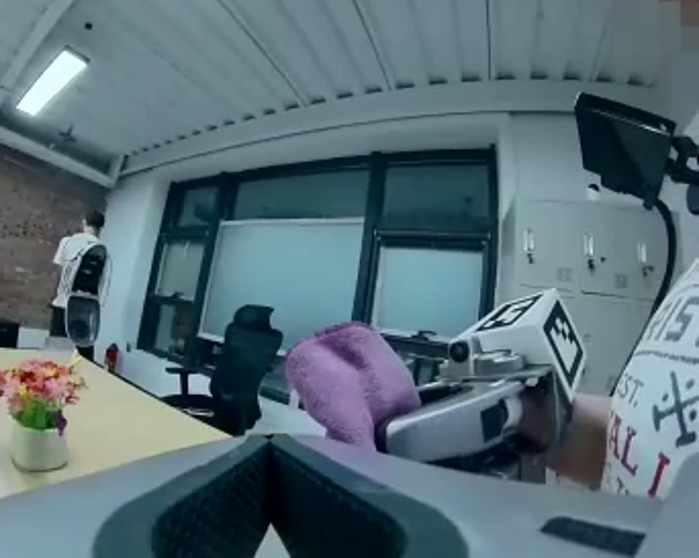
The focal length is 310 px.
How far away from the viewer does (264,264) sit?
2.914 meters

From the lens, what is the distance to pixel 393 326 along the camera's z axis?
2481 millimetres

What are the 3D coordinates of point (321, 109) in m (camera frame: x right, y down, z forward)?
(-0.185, -1.473, 2.507)

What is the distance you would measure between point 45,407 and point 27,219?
4.076m

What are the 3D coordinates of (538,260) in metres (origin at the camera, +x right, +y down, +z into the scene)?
(0.932, -0.091, 1.486)

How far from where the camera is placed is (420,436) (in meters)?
0.163

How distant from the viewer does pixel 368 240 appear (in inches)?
100.09

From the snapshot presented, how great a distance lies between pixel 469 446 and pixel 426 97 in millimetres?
2602

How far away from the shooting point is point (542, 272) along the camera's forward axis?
1474mm

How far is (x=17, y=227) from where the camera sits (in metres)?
2.334

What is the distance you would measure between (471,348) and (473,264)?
7.547ft

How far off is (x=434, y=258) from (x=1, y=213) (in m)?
4.718

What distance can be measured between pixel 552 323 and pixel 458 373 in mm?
81

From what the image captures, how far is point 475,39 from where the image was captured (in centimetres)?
175.0

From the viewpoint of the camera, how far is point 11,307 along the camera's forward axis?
229.0 cm

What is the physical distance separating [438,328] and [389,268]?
1.975 feet

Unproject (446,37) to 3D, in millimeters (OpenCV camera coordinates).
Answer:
(709, -1549, 1770)

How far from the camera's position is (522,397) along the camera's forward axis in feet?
0.633
